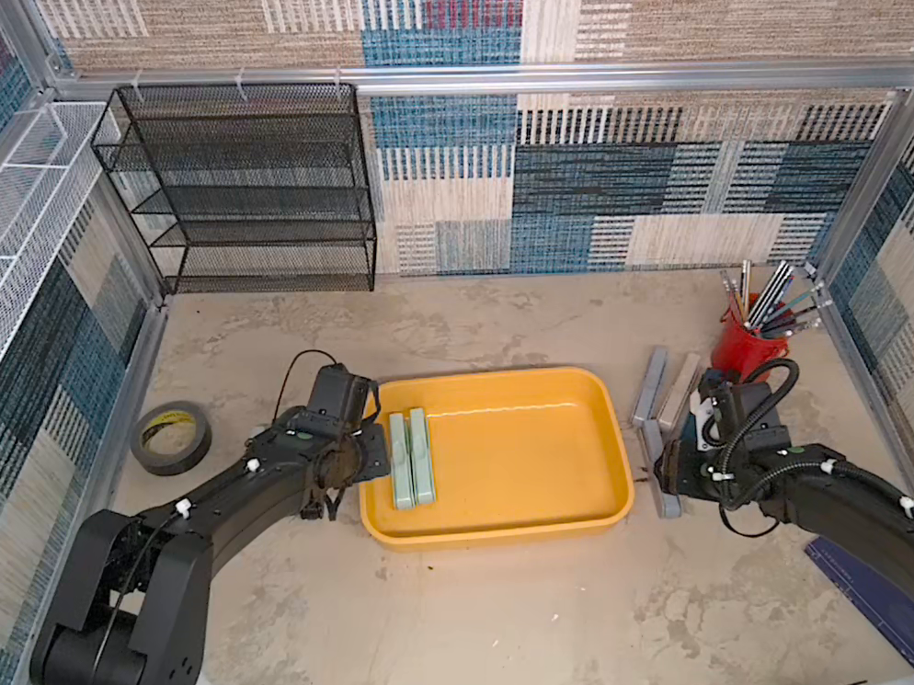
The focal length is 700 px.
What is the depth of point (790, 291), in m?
1.023
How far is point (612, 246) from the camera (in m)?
1.230
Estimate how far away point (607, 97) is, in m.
1.011
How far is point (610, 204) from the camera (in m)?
1.168
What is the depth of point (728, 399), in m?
0.754
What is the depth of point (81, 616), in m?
0.460
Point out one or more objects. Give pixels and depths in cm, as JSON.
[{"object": "black yellow tape roll", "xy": [169, 440], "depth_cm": 103.1}, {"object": "black wire mesh shelf", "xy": [225, 187], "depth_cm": 111.0}]
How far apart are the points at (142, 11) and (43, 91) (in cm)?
18.2
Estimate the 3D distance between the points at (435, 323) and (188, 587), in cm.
75.5
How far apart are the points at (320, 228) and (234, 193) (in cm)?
14.7
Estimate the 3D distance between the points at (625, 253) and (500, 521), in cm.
56.9
